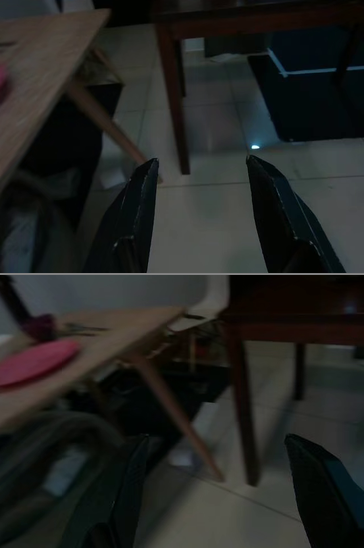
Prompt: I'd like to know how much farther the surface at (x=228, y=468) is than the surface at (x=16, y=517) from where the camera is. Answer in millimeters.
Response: My estimate is 429 millimetres.

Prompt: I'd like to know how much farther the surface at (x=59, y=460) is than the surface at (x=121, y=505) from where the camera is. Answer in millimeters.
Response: My estimate is 628 millimetres.

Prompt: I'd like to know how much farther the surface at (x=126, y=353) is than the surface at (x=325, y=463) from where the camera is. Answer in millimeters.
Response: My estimate is 490 millimetres.

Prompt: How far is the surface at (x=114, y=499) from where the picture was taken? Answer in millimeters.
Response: Depth: 73 millimetres.

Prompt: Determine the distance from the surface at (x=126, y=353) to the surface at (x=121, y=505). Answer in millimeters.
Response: About 527 millimetres, straight-line.

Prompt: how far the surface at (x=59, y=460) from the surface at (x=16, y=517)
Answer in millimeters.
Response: They're about 156 millimetres apart.

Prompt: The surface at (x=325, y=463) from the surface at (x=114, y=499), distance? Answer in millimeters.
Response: Roughly 64 millimetres.

